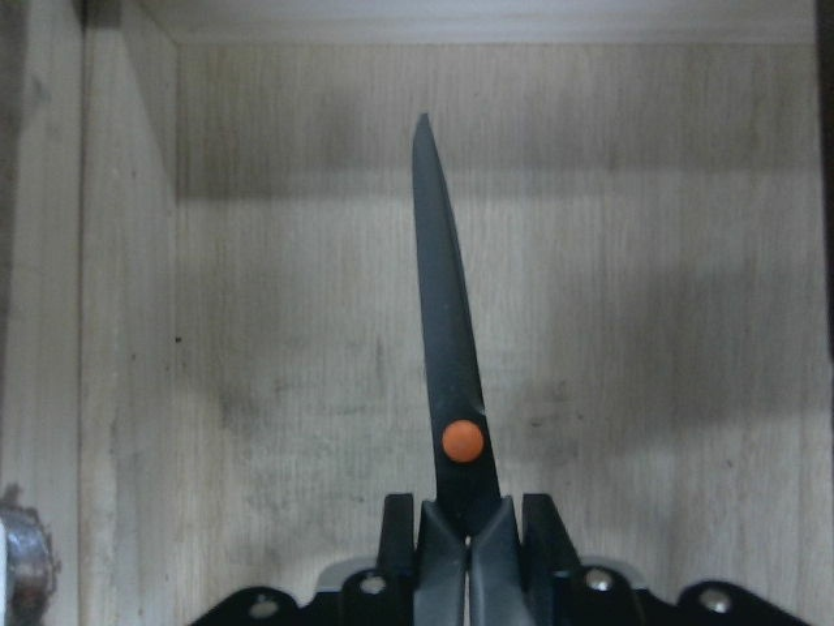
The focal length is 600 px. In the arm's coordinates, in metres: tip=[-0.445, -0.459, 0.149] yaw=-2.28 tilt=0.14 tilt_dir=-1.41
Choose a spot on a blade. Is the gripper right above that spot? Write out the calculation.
Blade: pixel (467, 485)
Going straight down, the gripper lands at: (467, 531)
Offset right in the picture ~ -0.002 m
Offset up in the picture ~ 0.016 m
Picture right, in the arm's axes = (cos(yaw), sin(yaw)) = (cos(-2.28), sin(-2.28)) = (-0.651, -0.759)
Picture up, in the arm's axes = (-sin(yaw), cos(yaw)) = (0.759, -0.651)
Move = offset right * picture right + offset up * picture up = -0.002 * (-0.651, -0.759) + 0.016 * (0.759, -0.651) = (0.013, -0.009) m
New position = tip + move = (-0.445, -0.459) + (0.013, -0.009) = (-0.432, -0.468) m
Length of the move = sqrt(0.013**2 + (-0.009)**2) = 0.016 m
Lined up (within 0.02 m)? 0.016 < 0.02, so yes
